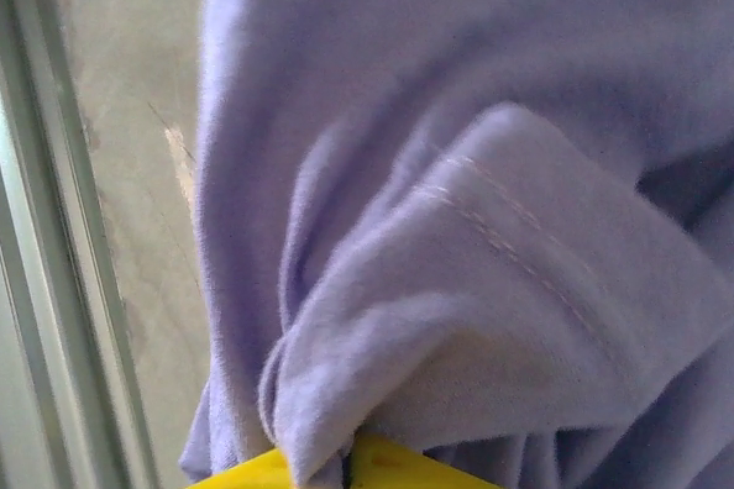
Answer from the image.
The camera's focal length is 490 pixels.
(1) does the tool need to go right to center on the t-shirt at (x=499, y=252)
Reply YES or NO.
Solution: YES
